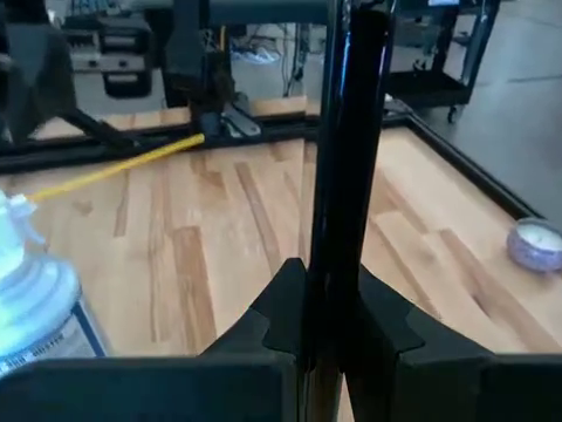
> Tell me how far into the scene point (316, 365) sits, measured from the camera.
Somewhere near 3.4 inches.
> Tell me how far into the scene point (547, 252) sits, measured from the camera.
Somewhere near 16.0 inches.
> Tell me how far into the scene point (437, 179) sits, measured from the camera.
Somewhere near 22.6 inches.
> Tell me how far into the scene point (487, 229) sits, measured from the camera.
Somewhere near 19.0 inches.
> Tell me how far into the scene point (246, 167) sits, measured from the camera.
Somewhere near 23.4 inches.
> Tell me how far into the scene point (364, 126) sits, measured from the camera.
Somewhere near 2.8 inches.
